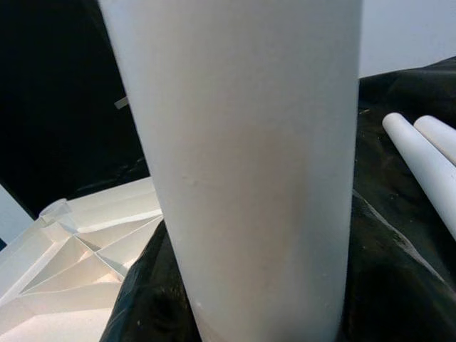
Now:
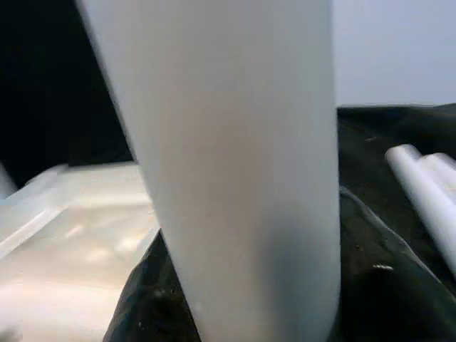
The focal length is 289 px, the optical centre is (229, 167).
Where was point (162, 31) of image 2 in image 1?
out of view
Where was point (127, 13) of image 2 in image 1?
out of view
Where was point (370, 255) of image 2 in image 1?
on the gripper
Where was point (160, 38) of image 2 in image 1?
out of view
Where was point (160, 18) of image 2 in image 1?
out of view
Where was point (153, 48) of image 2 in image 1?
out of view
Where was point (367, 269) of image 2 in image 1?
on the gripper
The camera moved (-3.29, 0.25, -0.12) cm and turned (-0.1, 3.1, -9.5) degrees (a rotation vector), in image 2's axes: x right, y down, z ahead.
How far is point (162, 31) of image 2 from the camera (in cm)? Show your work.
In image 1: out of view, so can't triangulate
Depth: about 4.3 cm
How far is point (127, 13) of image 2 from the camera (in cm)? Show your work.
In image 1: out of view, so can't triangulate
Depth: about 4.3 cm
